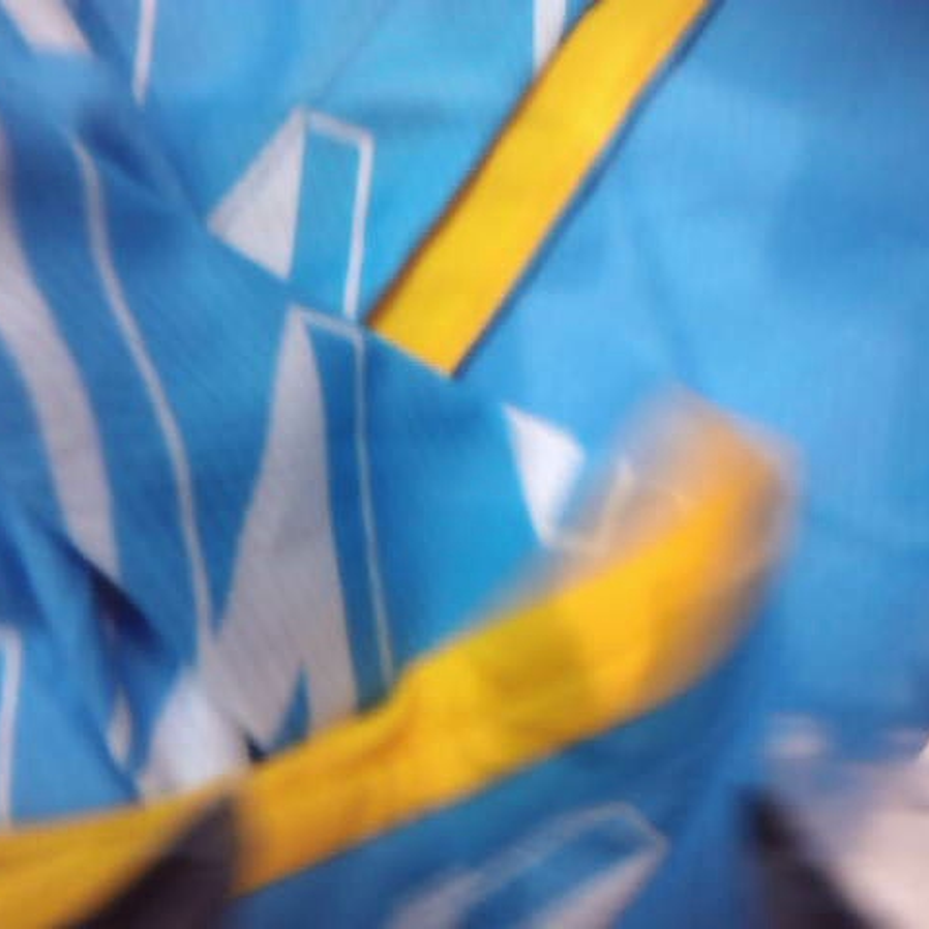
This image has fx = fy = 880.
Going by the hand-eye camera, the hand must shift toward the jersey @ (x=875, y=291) up.
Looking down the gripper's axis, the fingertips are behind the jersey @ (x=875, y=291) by 118mm.
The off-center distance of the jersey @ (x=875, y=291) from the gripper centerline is 71mm to the right.
